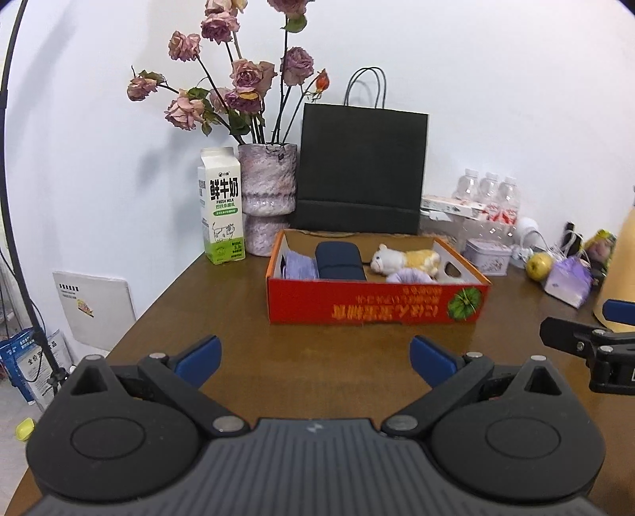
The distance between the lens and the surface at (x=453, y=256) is 50.9 centimeters.
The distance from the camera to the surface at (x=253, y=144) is 53.3 centimeters.
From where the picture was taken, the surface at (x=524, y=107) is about 55.6 centimeters away.
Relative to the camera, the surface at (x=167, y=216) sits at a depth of 73.0 centimeters.
